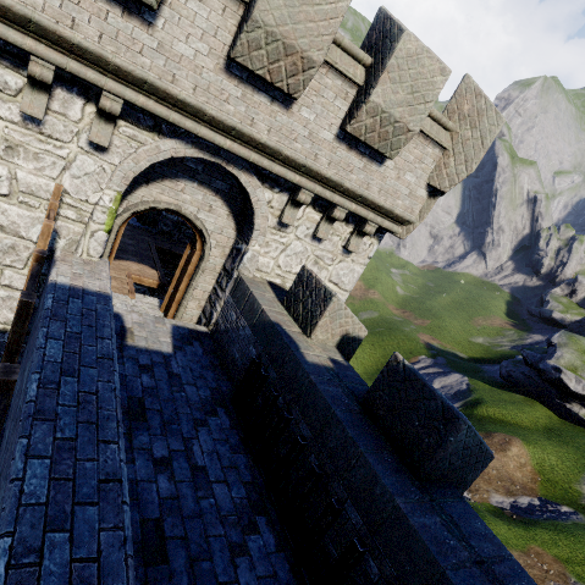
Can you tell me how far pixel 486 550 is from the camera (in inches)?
170

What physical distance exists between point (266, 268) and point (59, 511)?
6.73 m

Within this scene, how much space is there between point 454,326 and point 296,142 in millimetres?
65981

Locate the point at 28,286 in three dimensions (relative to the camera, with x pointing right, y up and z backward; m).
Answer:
(-2.57, 0.06, -3.60)

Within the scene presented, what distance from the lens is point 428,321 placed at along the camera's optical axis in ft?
222

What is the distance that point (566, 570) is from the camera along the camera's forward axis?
874 inches

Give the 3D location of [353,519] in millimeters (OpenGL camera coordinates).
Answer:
(710, -2706, -4681)

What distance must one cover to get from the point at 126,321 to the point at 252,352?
2.77 m

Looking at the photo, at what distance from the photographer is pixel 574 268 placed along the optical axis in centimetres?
7968

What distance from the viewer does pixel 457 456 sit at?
4933mm

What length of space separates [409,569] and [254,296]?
5.16 m

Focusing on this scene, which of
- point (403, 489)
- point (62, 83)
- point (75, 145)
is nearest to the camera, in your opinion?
point (403, 489)

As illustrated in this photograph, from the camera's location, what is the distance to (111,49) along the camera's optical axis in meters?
5.65

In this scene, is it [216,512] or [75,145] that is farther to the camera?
[75,145]

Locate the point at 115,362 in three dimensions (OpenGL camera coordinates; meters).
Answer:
(-2.36, -0.92, -4.99)

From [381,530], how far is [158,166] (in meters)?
7.25

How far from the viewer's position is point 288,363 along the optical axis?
6.45 metres

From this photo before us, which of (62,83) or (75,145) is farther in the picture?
(75,145)

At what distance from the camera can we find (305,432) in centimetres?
571

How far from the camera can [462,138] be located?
896 centimetres

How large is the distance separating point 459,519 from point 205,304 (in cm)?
698

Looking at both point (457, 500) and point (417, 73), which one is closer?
point (457, 500)

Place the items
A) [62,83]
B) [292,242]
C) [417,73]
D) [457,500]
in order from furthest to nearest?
[292,242], [417,73], [62,83], [457,500]
